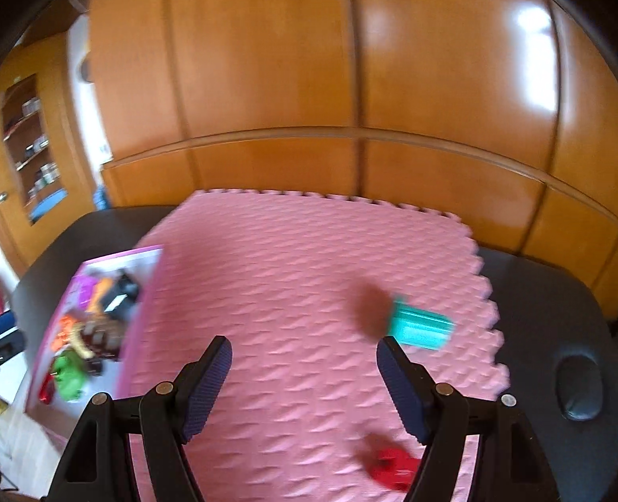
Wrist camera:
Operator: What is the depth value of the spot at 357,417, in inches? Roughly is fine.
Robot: 7
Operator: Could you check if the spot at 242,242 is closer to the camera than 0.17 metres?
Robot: No.
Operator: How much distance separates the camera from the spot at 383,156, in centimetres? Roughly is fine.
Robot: 39
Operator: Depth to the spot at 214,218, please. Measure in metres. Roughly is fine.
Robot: 0.43
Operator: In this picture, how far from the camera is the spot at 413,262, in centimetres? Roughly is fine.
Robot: 31
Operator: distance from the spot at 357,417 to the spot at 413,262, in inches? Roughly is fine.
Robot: 9
